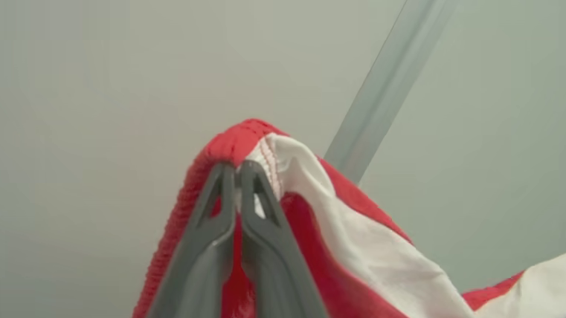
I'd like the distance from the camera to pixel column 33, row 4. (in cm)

33.5 cm

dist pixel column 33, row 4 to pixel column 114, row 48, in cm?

9.0 cm

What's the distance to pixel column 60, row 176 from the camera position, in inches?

15.8 in

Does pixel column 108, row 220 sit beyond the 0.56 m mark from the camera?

No

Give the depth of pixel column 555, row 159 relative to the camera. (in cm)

73.1 cm

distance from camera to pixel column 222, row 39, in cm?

42.5 cm

